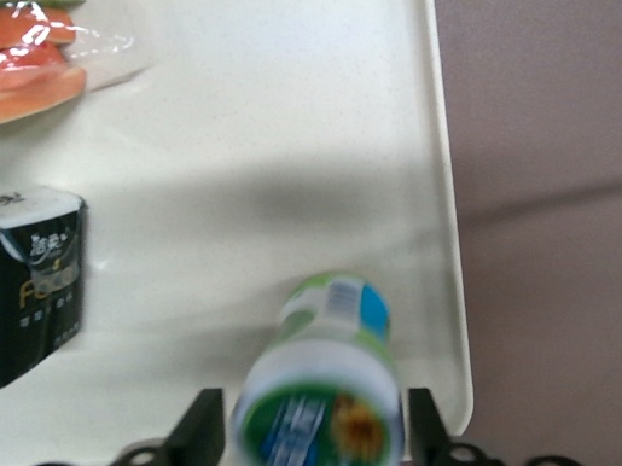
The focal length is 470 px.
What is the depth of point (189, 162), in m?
0.208
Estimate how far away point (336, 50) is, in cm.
19.0
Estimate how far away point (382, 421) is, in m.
0.138
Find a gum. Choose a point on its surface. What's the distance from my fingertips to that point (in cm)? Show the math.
Where the fingertips would meet: pixel (319, 404), depth ≈ 15.5 cm
Gum: pixel (319, 431), depth ≈ 14.0 cm
Ahead = object depth - fingertip depth = 14.0 - 15.5 = -1.5 cm
Right of the fingertips ≈ 0.1 cm
Down from the fingertips ≈ 0.3 cm
Straight-line distance = sqrt(ahead^2 + right^2 + down^2) = sqrt((-1.5)^2 + 0.1^2 + 0.3^2) = 1.5 cm
